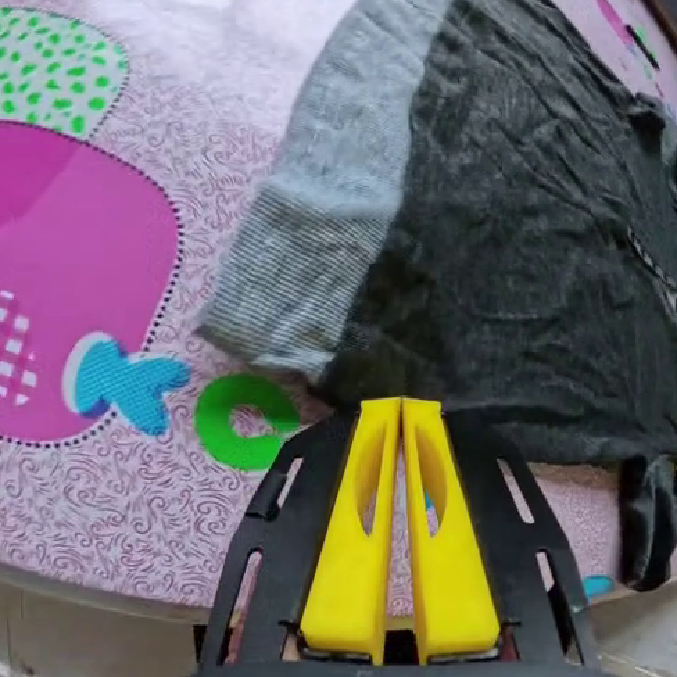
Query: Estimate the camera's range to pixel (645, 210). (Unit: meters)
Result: 0.385 meters
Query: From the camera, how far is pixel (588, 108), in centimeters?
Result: 36.6 centimeters
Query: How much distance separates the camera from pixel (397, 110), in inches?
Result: 9.1 inches
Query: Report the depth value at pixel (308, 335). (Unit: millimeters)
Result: 186 millimeters
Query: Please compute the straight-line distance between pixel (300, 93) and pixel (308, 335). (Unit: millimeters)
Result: 147 millimeters
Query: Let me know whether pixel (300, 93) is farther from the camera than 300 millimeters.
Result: Nope
